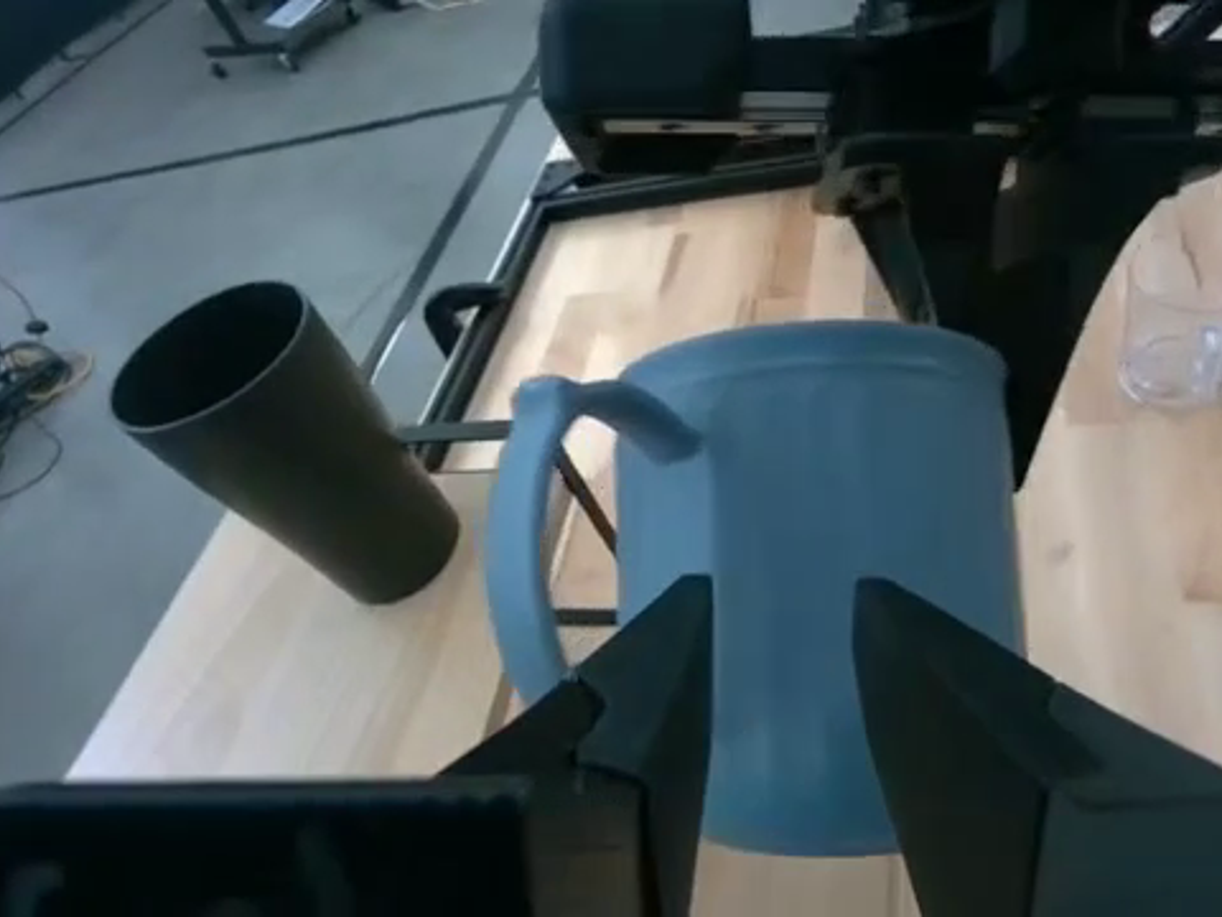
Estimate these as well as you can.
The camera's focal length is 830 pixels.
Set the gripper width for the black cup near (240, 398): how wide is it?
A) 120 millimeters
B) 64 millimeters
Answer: B
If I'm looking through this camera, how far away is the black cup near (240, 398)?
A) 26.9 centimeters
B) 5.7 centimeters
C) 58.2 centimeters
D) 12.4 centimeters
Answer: A
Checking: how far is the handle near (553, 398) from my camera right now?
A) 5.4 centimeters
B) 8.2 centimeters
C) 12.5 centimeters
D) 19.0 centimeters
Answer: C
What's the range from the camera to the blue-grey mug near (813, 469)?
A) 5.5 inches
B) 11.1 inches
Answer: A
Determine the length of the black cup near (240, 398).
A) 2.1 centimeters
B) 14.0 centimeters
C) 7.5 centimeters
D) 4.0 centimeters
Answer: B
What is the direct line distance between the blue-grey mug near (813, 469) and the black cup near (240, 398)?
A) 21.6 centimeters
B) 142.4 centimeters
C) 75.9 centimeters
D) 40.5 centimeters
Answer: A
